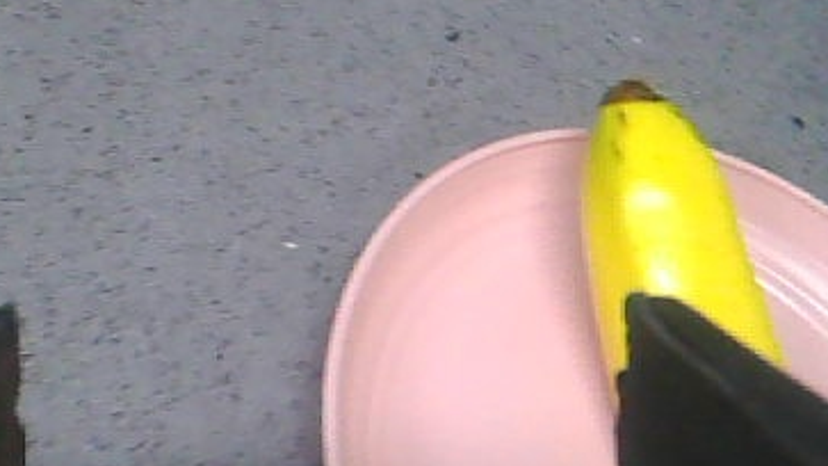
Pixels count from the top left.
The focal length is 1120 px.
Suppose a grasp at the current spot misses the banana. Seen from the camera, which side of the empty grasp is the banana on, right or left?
right

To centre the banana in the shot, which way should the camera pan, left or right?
right

